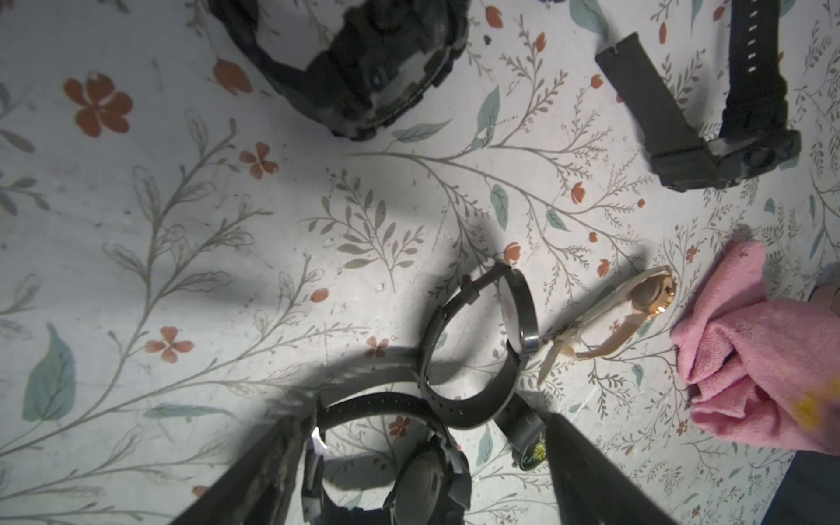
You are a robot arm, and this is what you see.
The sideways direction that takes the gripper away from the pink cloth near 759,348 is left.
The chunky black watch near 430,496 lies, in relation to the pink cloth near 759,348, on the left side of it in the image.
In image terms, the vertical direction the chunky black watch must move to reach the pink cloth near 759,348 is up.
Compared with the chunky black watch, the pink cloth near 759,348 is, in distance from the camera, farther.
